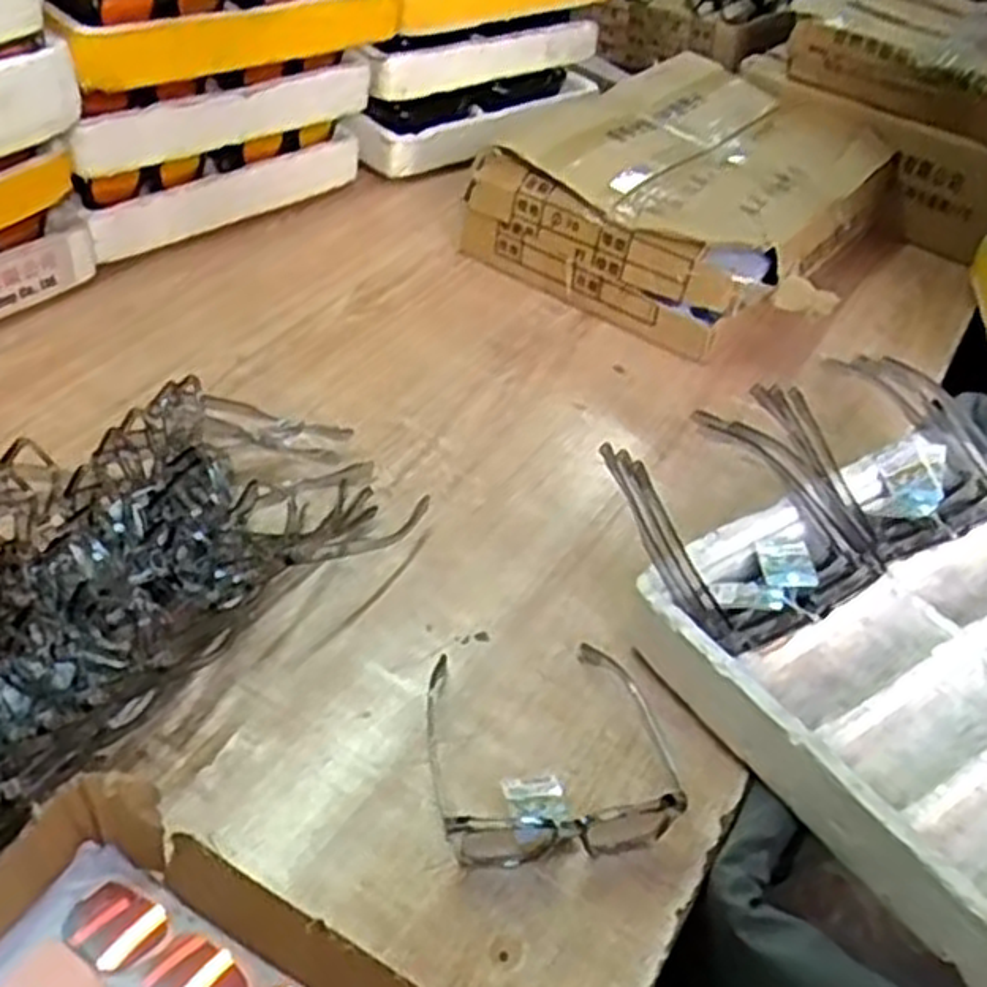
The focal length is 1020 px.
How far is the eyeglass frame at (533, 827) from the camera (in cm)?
64.3
